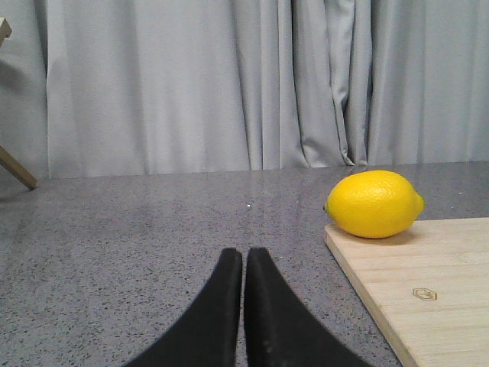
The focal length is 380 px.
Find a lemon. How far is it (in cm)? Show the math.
Pixel: (374, 203)
Endpoints: (347, 231), (402, 176)
Size in pixels = sqrt((402 - 347)^2 + (231 - 176)^2) = 78 px
True size ≈ 7.5 cm
Depth = focal length * true size / size in pixels = 380 * 7.5 / 78 = 36.5 cm
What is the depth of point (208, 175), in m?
0.709
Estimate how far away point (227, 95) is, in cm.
69.7
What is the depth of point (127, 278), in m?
0.356
